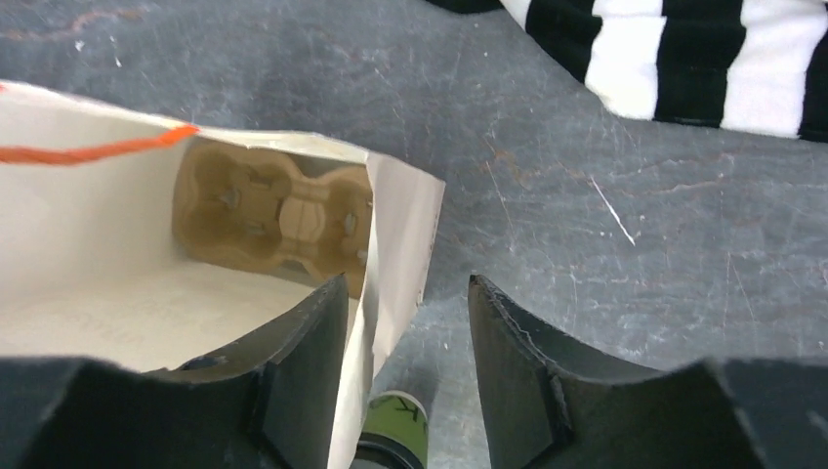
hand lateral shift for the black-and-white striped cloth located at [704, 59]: Right 232mm
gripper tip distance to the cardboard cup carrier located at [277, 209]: 239mm
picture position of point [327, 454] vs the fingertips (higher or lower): Lower
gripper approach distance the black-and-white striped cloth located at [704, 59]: 235mm
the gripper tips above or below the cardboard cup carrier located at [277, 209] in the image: Below
